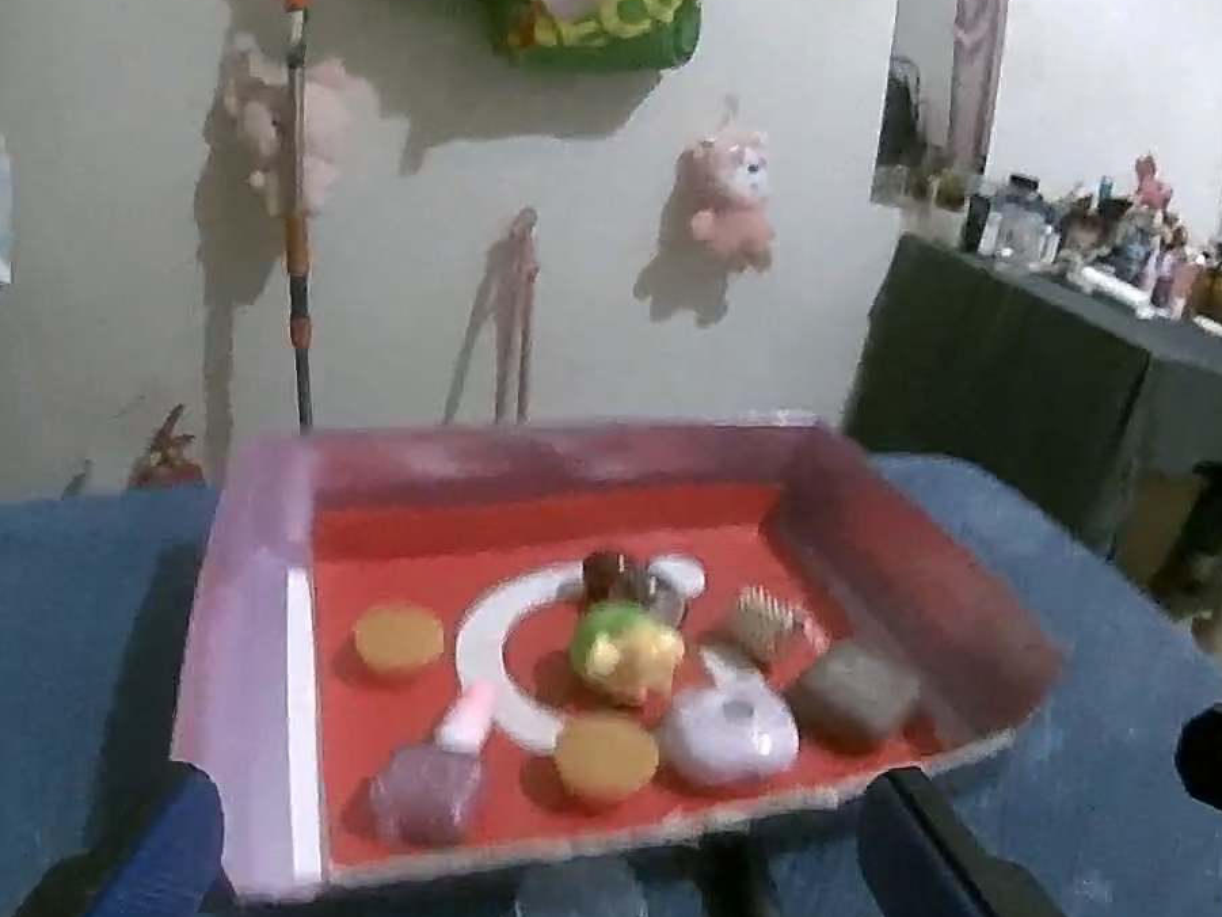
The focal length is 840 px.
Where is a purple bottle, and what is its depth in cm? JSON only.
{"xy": [423, 799], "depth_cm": 26.4}
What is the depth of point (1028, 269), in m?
1.352
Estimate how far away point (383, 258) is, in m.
1.338
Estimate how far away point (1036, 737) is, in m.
0.332
